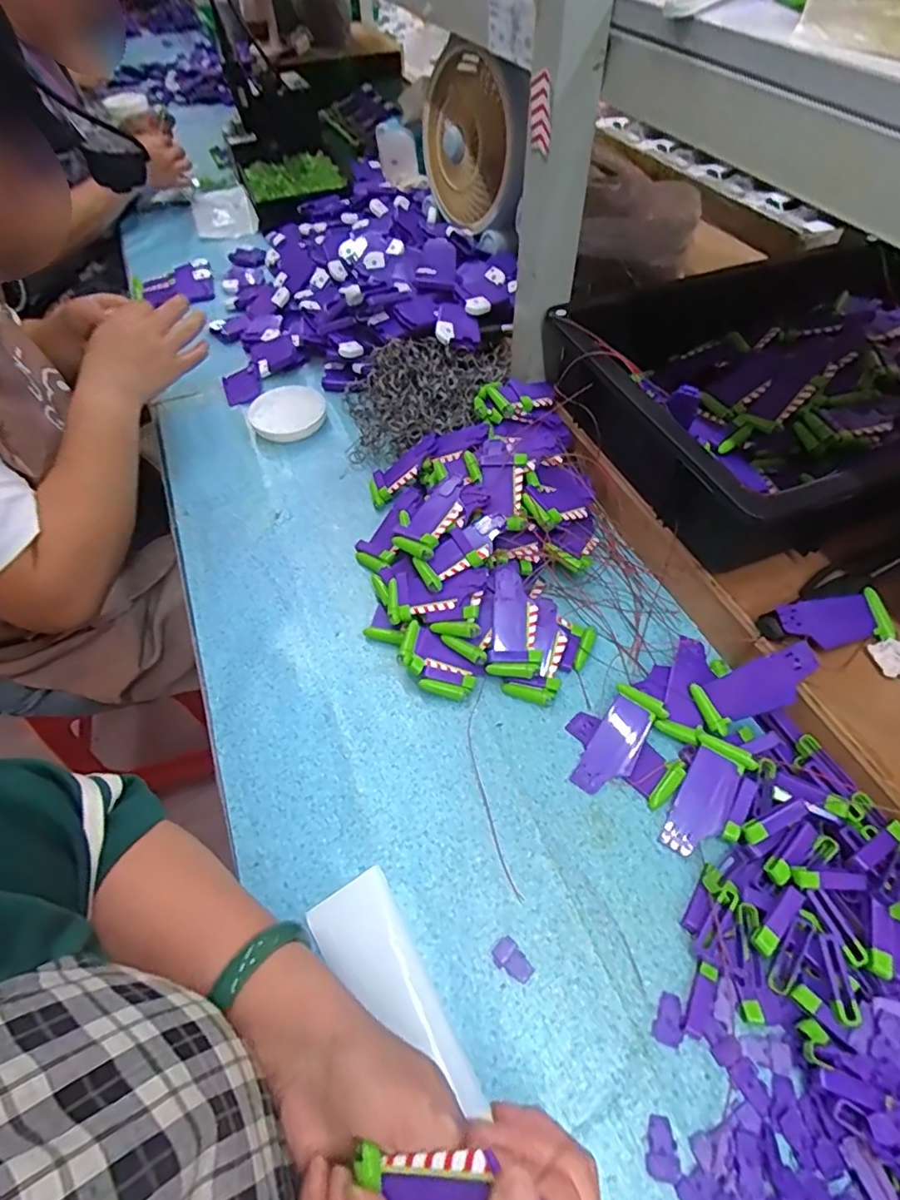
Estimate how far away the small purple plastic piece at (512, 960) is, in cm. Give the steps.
Endpoints: (495, 944), (530, 979)
Physical span ~ 3.2 cm
Span in the image = sqrt((530 - 495)**2 + (979 - 944)**2) = 49 px
Focal length ~ 570 px
Distance = focal length * physical span / span in the image = 570 * 3.2 / 49 = 37.2 cm
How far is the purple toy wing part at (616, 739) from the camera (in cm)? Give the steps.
Endpoints: (620, 695), (588, 794)
Physical span ~ 8.1 cm
Span in the image = sqrt((620 - 588)**2 + (794 - 695)**2) = 104 px
Distance = focal length * physical span / span in the image = 570 * 8.1 / 104 = 44.4 cm
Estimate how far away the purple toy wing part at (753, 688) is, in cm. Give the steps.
Endpoints: (699, 712), (818, 663)
Physical span ~ 9.7 cm
Span in the image = sqrt((818 - 699)**2 + (712 - 663)**2) = 129 px
Distance = focal length * physical span / span in the image = 570 * 9.7 / 129 = 42.9 cm
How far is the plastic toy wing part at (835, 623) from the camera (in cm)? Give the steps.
Endpoints: (784, 632), (888, 612)
Physical span ~ 7.9 cm
Span in the image = sqrt((888 - 784)**2 + (632 - 612)**2) = 106 px
Distance = focal length * physical span / span in the image = 570 * 7.9 / 106 = 42.5 cm
